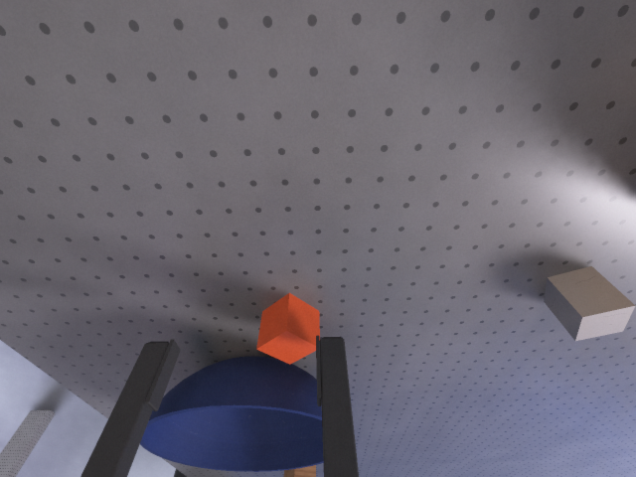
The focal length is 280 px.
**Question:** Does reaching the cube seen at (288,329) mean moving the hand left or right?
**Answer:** Right.

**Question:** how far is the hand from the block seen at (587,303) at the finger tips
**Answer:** 0.159 metres.

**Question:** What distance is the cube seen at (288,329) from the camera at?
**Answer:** 0.131 metres.

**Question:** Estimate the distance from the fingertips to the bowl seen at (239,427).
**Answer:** 0.134 metres.

